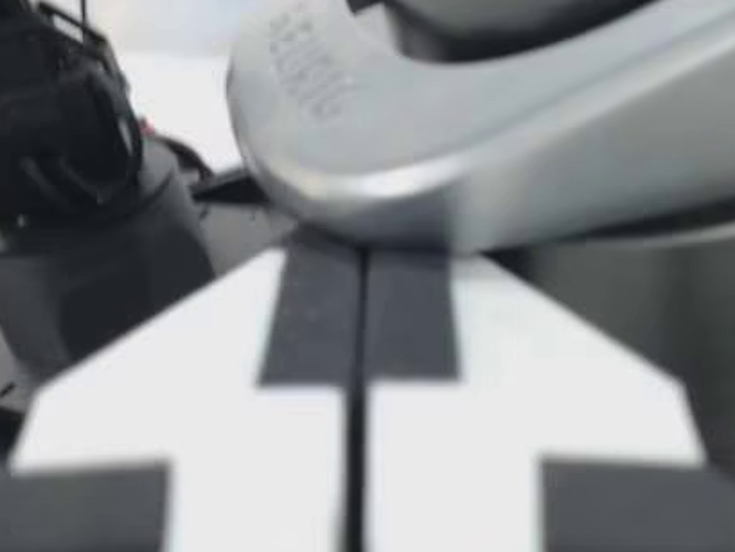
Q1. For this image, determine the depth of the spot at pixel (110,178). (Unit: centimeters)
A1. 59.8 centimeters

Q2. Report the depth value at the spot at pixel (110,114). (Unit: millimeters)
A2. 575 millimeters

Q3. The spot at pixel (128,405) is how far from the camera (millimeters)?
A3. 74 millimeters

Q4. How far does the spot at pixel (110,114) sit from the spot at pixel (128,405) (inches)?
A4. 20.5 inches

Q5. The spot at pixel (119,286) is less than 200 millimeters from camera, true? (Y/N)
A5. N

